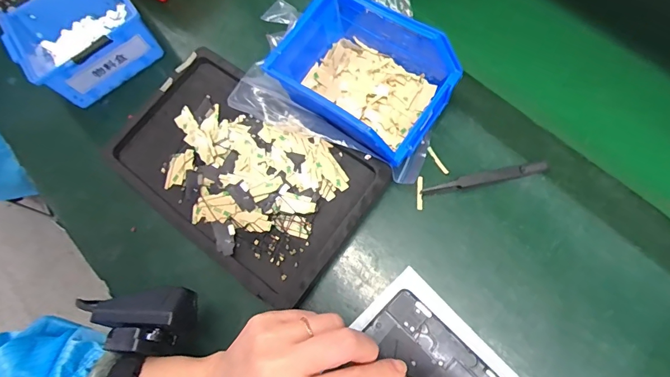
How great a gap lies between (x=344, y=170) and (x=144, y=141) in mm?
219

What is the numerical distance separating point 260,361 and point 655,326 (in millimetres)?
304

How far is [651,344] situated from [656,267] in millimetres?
61

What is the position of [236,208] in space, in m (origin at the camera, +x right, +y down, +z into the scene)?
(-0.091, 0.019, 0.369)

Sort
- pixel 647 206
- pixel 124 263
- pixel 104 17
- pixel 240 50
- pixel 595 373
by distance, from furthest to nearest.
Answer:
1. pixel 104 17
2. pixel 240 50
3. pixel 124 263
4. pixel 647 206
5. pixel 595 373

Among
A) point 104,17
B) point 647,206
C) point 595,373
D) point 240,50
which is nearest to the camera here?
point 595,373

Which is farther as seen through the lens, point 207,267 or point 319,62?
point 319,62

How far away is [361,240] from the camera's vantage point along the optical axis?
1.179 feet

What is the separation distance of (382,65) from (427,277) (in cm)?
20.4

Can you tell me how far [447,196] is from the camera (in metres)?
0.361

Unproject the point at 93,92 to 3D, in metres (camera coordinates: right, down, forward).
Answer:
(-0.280, -0.111, 0.462)

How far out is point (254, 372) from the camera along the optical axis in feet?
0.723

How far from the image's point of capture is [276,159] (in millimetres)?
376

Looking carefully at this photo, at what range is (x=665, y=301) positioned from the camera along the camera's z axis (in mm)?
316

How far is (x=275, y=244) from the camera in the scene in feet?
1.168

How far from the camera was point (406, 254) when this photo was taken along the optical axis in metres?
0.351

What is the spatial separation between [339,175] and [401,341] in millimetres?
152

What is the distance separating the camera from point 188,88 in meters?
0.437

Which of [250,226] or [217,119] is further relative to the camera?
[217,119]

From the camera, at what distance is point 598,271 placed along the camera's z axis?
0.329m

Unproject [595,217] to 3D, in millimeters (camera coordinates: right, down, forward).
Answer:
(223, 25, 341)

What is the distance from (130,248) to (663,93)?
542mm

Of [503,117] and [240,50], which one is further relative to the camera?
[240,50]
